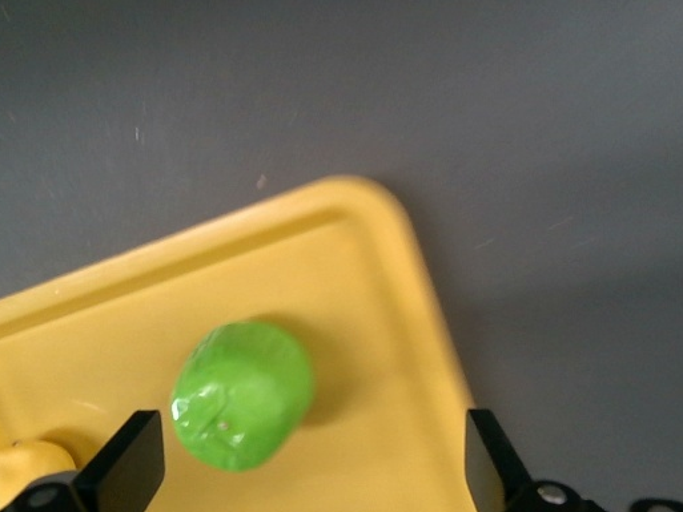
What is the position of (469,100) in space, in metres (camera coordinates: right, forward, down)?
(0.068, 0.272, -0.083)

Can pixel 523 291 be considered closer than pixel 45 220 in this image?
Yes

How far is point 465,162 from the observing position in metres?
0.28

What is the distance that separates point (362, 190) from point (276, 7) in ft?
0.37

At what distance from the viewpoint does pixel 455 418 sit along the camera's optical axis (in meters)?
0.29

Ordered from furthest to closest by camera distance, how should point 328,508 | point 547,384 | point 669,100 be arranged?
point 328,508 > point 547,384 > point 669,100

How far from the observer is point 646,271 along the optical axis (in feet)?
0.91

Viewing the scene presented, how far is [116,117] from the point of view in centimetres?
29.4

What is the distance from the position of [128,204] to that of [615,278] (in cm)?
27.9

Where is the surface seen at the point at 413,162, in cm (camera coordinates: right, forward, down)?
(3.9, 28.1, -5.1)

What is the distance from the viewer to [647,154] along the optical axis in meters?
0.27

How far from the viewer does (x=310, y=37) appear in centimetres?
27.5

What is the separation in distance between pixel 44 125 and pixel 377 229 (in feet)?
0.68

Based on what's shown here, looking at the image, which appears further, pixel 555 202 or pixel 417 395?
pixel 417 395

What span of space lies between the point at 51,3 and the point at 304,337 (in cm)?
24.0

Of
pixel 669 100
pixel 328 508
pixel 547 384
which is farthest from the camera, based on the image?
pixel 328 508

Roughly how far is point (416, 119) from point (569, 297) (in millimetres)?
129

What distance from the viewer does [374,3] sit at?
269mm

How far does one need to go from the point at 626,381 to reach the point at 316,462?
0.18 m

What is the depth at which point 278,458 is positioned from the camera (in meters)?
0.32

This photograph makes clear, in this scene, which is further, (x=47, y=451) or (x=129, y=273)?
(x=47, y=451)

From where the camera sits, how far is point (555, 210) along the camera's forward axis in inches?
10.90

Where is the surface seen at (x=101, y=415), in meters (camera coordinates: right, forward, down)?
(-0.152, 0.325, 0.101)
